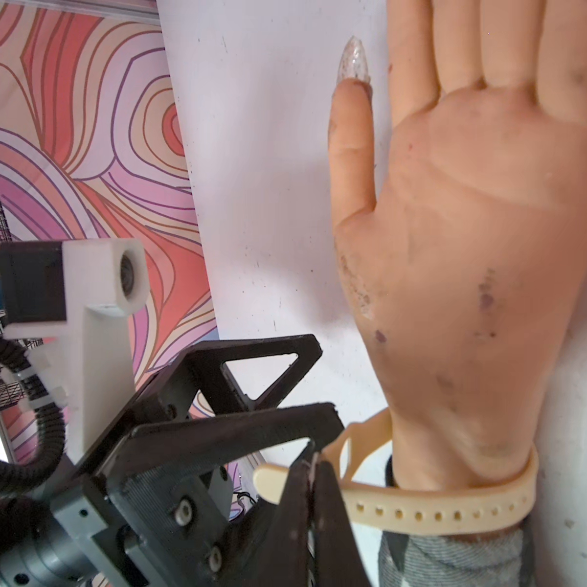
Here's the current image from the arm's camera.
Operator: How far would the fingers have to move in a straight line to touch the strap seen at x=474, y=510 (cm)? Digits only.
Robot: 4.6
